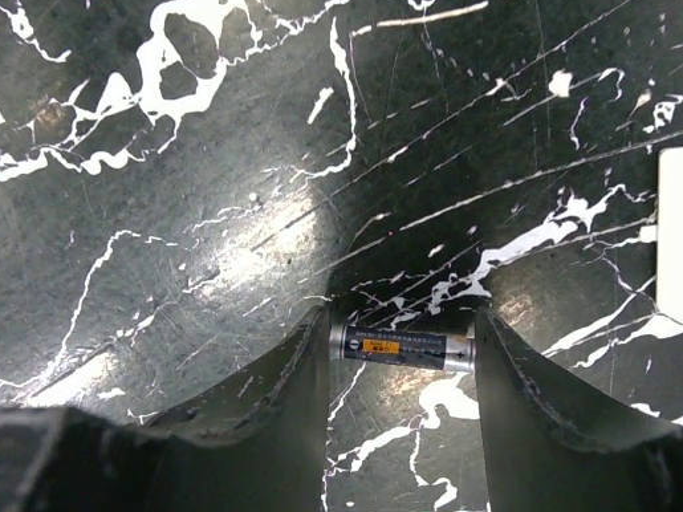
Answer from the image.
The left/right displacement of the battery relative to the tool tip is 0.6 centimetres right.
